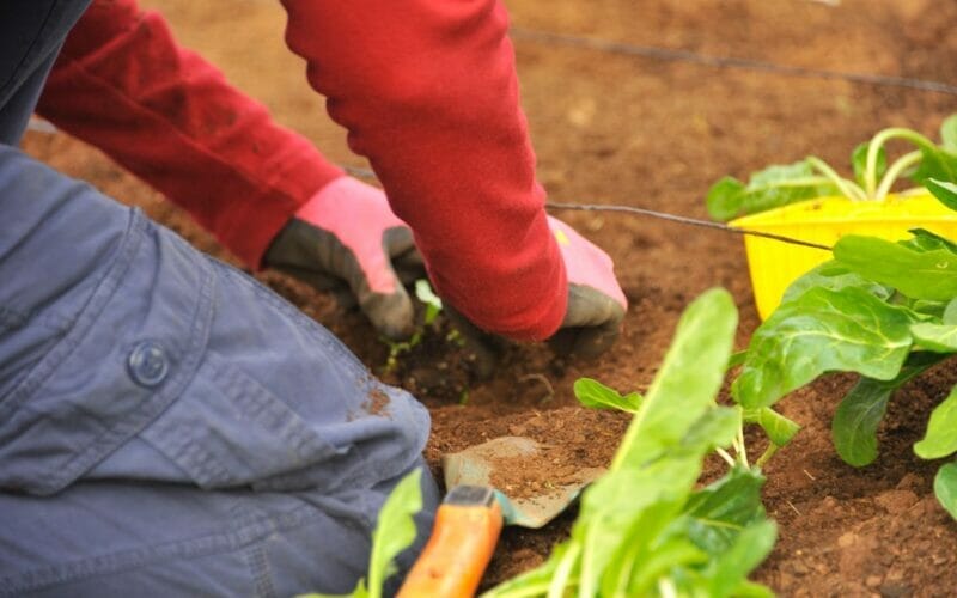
Relative to the camera, the spinach leaf @ (x=683, y=379) sits at a depth of 1.25 m.
Of the chard leaf @ (x=822, y=342) and the small seedling in soil @ (x=428, y=353), the camera is closer to the chard leaf.
Measured from the camera, the gardening glove @ (x=580, y=310) is 1.67 m away.
The pants pocket lies at roughly 1.35 m from the camera.
The spot at pixel (x=651, y=489) appears at a camera distance of 1.23 m.
